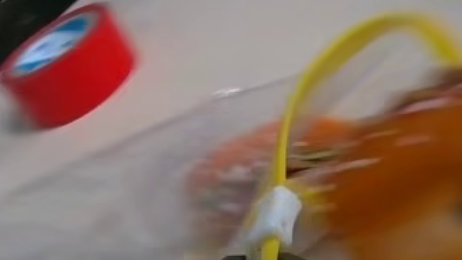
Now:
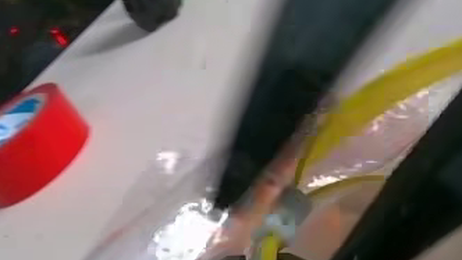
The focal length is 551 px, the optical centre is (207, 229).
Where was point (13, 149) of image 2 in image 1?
[58, 69]
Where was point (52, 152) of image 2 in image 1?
[99, 76]
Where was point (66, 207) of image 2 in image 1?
[111, 136]
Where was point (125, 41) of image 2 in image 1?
out of view
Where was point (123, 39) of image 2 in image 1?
out of view
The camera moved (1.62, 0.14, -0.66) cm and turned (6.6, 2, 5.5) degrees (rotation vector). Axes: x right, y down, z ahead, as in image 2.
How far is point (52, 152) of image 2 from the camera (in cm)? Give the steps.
Match in image 1: (99, 76)
Lens distortion: small
With the camera's turn undone = (99, 76) rotated by (-6.6, -2, -5.5) degrees = (71, 153)
Shift in x = 71 − 52 = 19 px
Pixels from centre = 71 − 207 = -136 px
Depth = (focal length × move right − pixels from centre × move ahead) / shift = (551 × 1.62 − (-136) × (-0.66)) / 19 = (892.62 − 89.76) / 19 = 802.86 / 19 = 42.3 cm
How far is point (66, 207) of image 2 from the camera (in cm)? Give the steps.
Match in image 1: (111, 136)
Lens distortion: small
With the camera's turn undone = (111, 136) rotated by (-6.6, -2, -5.5) degrees = (87, 210)
Shift in x = 87 − 66 = 21 px
Pixels from centre = 87 − 207 = -120 px
Depth = (focal length × move right − pixels from centre × move ahead) / shift = (551 × 1.62 − (-120) × (-0.66)) / 21 = (892.62 − 79.2) / 21 = 813.42 / 21 = 38.7 cm
